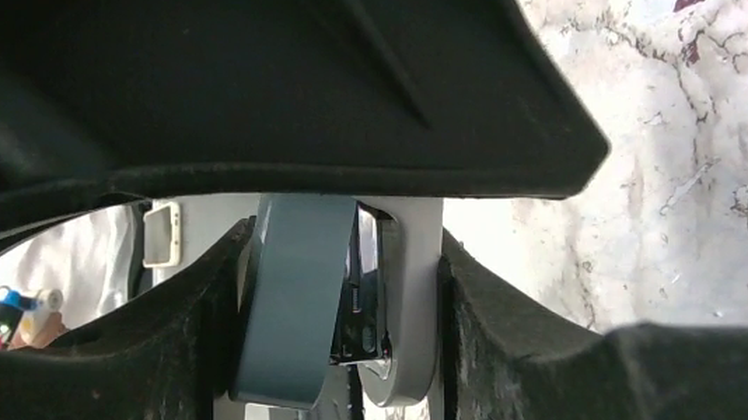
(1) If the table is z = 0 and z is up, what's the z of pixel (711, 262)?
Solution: 0.0 in.
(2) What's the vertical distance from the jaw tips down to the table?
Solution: 3.6 in.
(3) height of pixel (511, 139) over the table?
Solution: 4.1 in.
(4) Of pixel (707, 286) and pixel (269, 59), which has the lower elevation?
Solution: Pixel (707, 286).
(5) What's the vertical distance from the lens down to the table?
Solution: 6.6 in.
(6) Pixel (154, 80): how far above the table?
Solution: 6.1 in.
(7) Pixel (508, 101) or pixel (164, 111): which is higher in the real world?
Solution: Pixel (164, 111).
